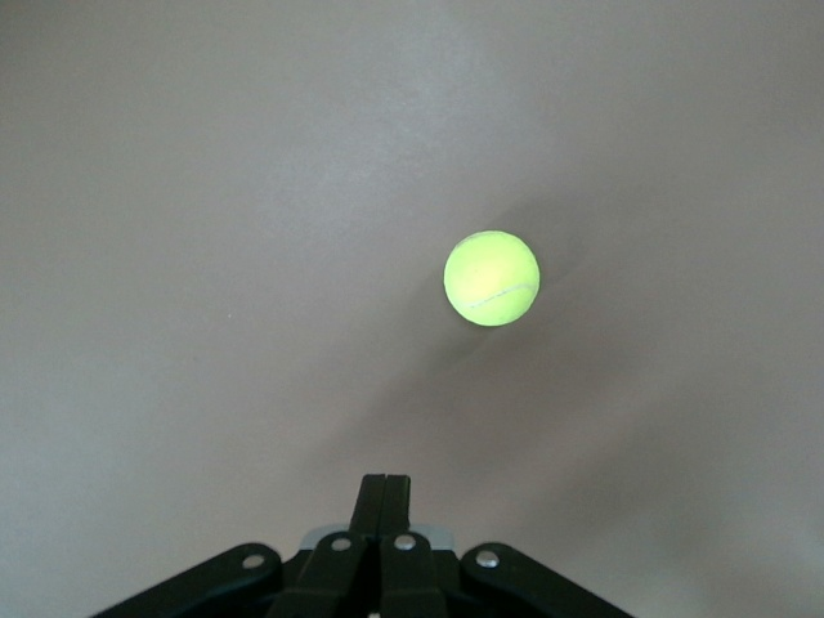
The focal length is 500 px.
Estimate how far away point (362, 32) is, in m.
0.346
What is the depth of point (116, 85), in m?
0.355
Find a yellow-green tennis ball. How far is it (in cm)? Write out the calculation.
Location: (491, 273)
Edge pixels: (444, 278), (538, 278)
Apparent size = 538 - 444 = 94 px
Actual size ≈ 6.3 cm
Depth = focal length * actual size / apparent size = 500 * 6.3 / 94 = 33.5 cm
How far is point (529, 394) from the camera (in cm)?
39.5
